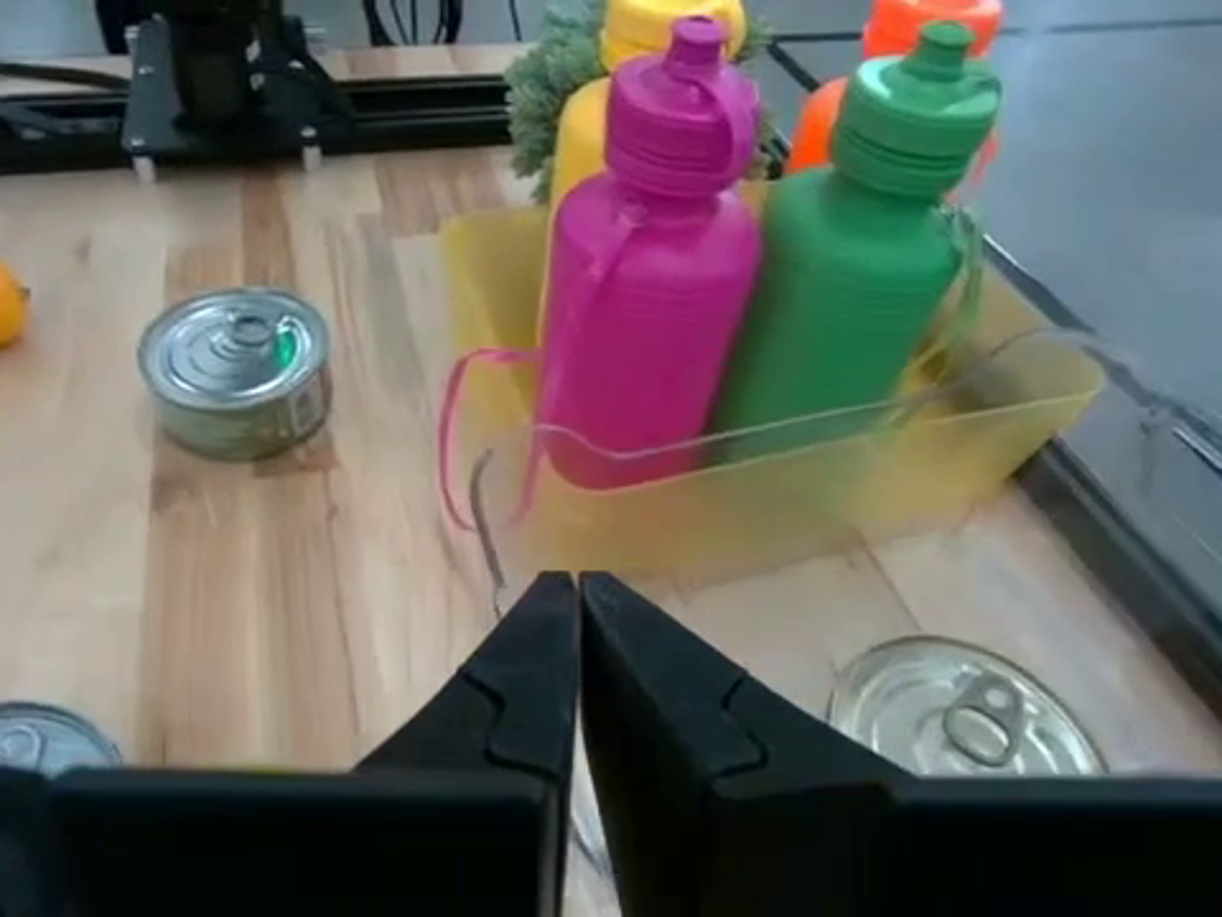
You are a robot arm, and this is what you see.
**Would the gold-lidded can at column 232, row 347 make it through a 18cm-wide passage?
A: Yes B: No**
A

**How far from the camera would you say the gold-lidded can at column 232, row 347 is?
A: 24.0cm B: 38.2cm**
B

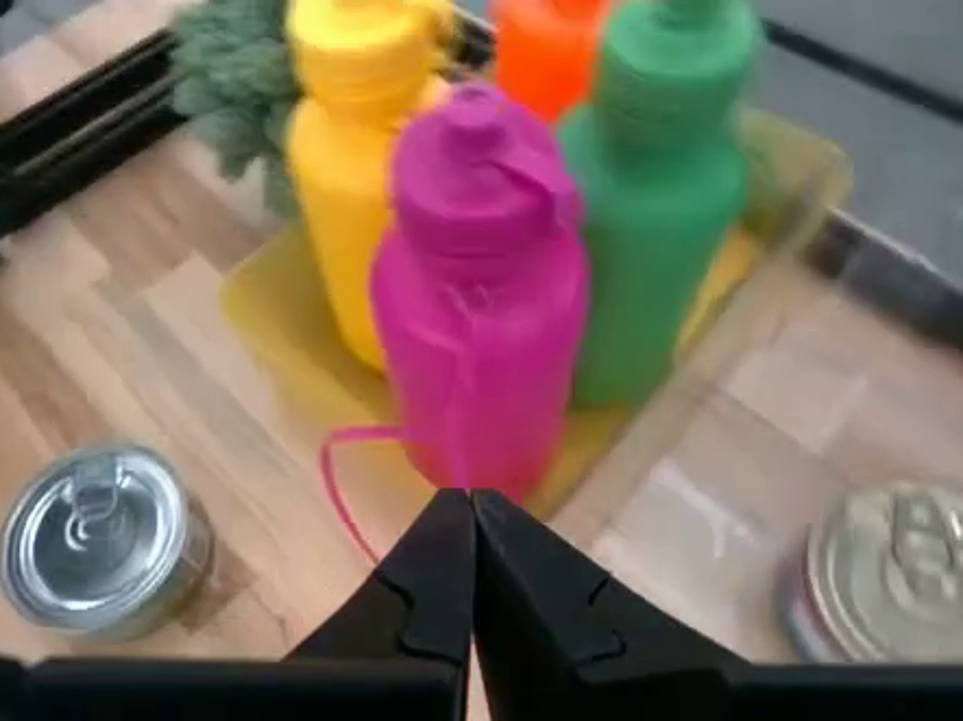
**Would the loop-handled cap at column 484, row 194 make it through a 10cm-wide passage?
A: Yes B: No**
A

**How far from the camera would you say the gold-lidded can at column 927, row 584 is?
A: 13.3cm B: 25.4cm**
B

